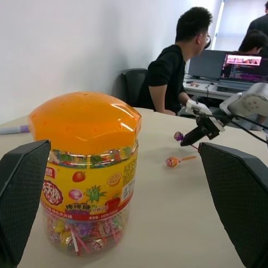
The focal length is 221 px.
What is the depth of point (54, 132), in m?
0.20
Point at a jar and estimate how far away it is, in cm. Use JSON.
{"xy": [86, 168], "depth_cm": 20.4}
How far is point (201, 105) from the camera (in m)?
0.52
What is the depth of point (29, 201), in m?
0.08
